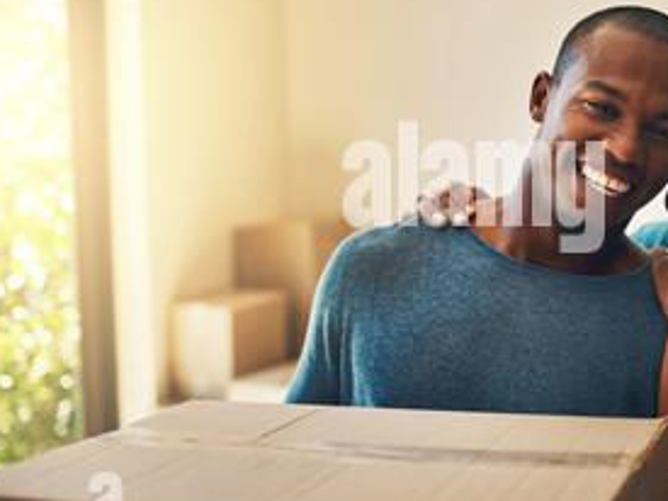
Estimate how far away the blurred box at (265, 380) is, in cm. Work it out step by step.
Opposite edges: (225, 396), (294, 374)
Actual size: about 21.0 cm
Size in the image = sqrt((294 - 225)^2 + (396 - 374)^2) = 72 px
Focal length: about 1030 px
Depth = focal length * actual size / size in the image = 1030 * 21.0 / 72 = 300.4 cm
